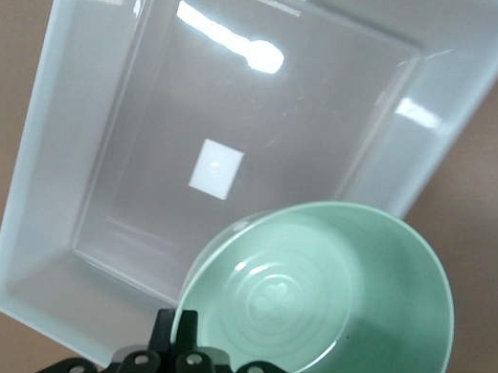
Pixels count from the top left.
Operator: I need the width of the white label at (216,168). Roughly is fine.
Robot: roughly 4 centimeters
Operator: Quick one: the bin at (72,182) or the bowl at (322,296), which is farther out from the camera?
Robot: the bin
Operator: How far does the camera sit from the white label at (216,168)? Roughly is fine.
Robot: roughly 33 centimeters
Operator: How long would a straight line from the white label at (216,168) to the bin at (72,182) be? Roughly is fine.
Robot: roughly 13 centimeters
